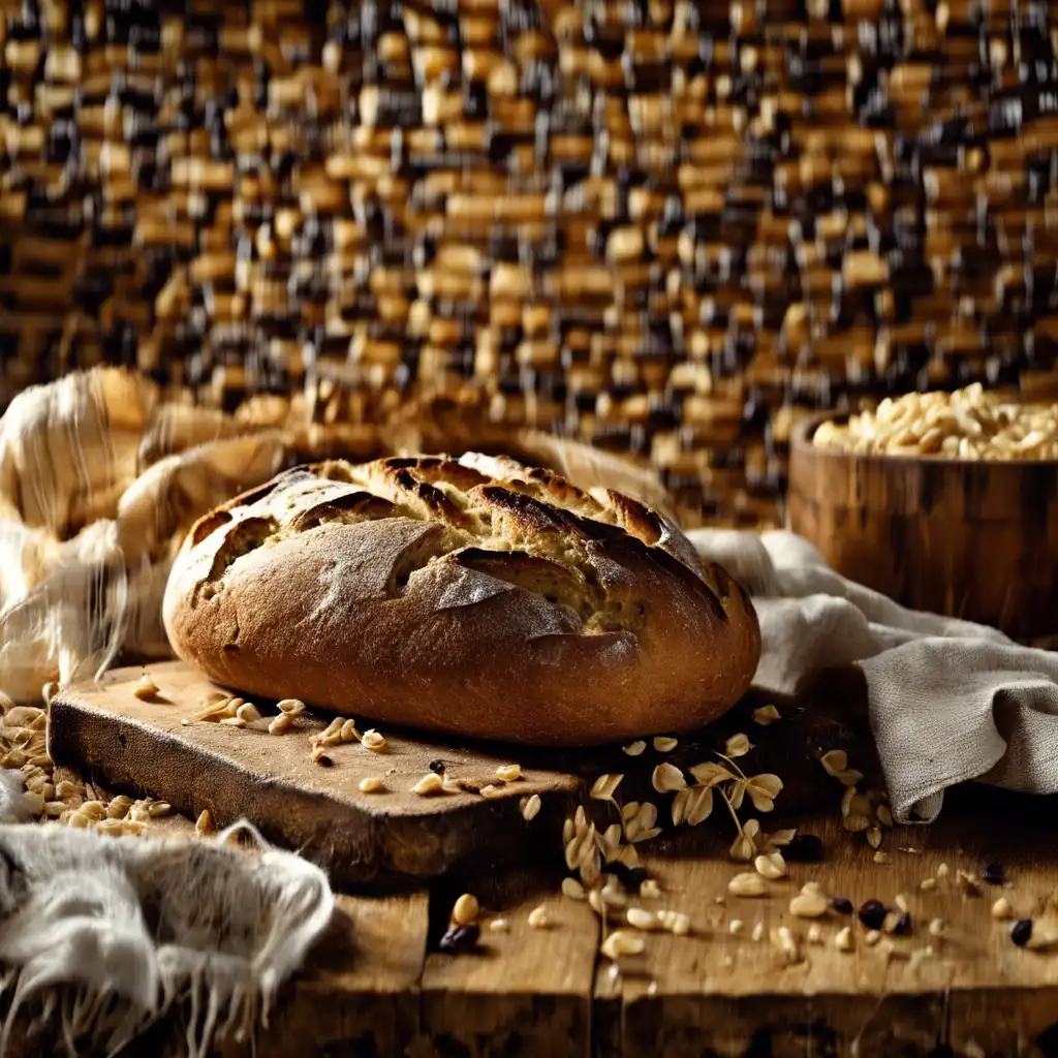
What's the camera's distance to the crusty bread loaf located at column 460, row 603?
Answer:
82.9 centimeters
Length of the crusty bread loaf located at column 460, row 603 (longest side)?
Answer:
23.0 centimeters
